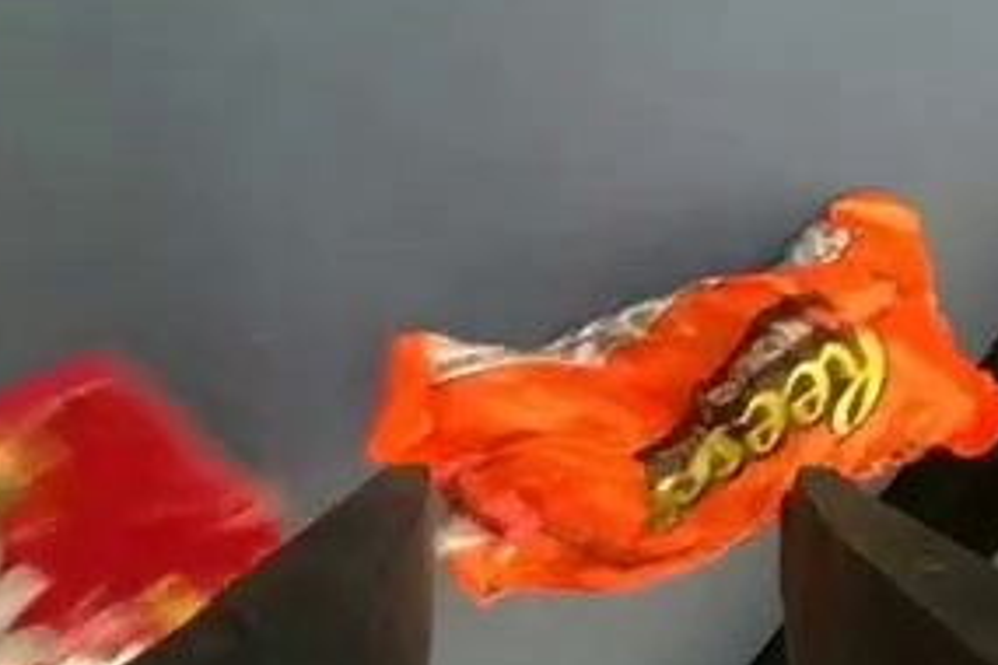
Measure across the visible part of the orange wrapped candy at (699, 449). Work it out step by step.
Real span ≈ 2.7 cm
Endpoints: (651, 298), (731, 548)
Span in the image = √((731 - 651)² + (548 - 298)²) = 262 px
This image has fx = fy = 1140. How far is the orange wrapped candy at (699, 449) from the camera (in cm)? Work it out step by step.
Distance = focal length × real span / span in the image = 1140 × 2.7 / 262 = 11.7 cm
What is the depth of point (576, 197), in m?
0.115
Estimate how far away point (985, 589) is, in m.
0.079
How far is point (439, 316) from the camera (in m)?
0.115
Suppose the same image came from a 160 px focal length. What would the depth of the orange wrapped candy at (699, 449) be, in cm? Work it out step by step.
Distance = focal length × real span / span in the image = 160 × 2.7 / 262 = 1.6 cm
